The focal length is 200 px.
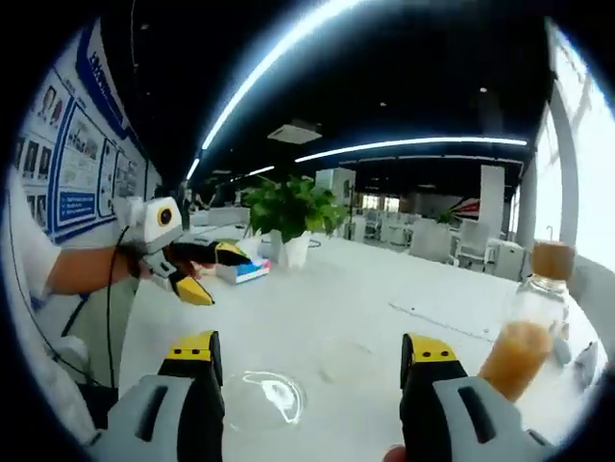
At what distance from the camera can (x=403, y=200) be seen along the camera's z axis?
4.57m

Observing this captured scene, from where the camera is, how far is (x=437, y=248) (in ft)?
7.23

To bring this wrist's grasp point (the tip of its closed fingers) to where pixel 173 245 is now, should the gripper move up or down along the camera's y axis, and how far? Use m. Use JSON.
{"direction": "up", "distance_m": 0.044}

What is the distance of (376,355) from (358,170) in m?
5.51

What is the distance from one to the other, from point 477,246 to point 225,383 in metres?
3.08

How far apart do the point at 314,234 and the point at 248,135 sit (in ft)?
12.83

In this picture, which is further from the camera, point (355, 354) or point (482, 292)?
point (482, 292)

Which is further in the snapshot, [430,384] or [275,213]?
[275,213]

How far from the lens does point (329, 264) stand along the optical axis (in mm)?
795

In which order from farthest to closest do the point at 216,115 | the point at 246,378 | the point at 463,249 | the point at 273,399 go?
the point at 216,115
the point at 463,249
the point at 246,378
the point at 273,399

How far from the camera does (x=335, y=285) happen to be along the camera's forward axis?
22.98 inches

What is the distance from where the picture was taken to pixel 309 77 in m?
2.27

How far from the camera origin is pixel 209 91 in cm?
230.1

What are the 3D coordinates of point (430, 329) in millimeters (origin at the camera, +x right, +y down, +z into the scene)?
(238, 191, 344)

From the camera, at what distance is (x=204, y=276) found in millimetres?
549

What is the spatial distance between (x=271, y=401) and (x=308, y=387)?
0.182 ft

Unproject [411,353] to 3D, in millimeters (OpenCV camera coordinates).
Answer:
(46, 56, 79)

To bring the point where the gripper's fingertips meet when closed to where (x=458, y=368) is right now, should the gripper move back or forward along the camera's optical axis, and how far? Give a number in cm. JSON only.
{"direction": "back", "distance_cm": 7.0}

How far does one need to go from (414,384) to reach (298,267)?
0.68 meters

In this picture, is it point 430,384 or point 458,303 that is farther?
point 458,303

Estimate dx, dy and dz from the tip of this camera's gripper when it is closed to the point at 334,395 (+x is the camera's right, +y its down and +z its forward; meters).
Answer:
(0.013, 0.148, 0.077)

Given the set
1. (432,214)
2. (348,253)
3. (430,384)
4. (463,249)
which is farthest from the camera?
(432,214)

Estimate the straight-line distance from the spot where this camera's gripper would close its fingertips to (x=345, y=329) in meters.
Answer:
0.27

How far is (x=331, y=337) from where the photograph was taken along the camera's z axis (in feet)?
1.11

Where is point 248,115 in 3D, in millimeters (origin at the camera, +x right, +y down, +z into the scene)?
(-1324, -2389, 3304)

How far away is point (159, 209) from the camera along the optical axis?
0.21m

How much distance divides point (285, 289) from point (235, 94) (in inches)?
120.43
